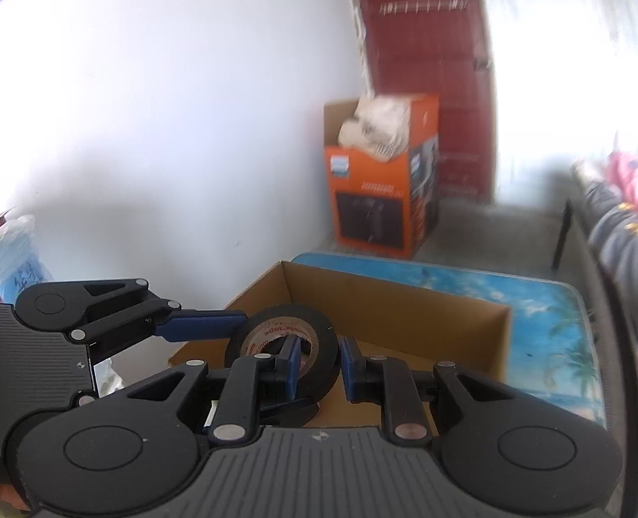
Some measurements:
Is the orange carton at <381, 197> more distant from the camera than 54 centimeters?

Yep

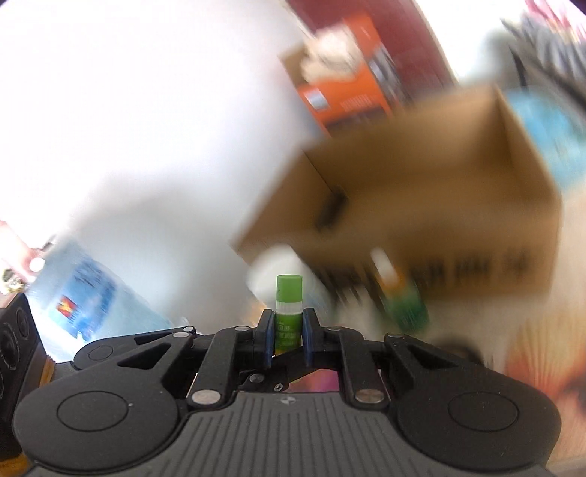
Is the green dropper bottle at <401, 301> more distant from the camera than 44 centimeters?

Nope

